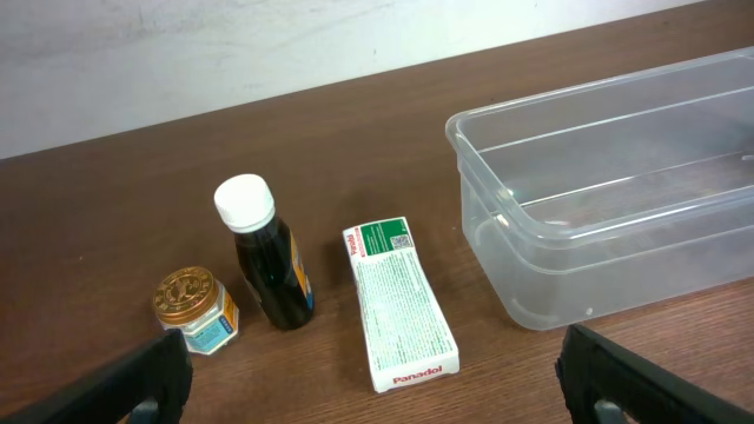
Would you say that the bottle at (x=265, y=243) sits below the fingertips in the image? no
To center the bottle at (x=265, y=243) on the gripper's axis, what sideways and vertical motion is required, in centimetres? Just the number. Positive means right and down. (-6, 4)
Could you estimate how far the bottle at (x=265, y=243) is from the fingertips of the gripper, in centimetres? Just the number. 14
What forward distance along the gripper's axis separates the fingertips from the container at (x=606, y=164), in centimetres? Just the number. 24
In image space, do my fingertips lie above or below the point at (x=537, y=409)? above
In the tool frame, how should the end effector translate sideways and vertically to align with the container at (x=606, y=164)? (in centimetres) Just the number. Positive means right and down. (20, 3)
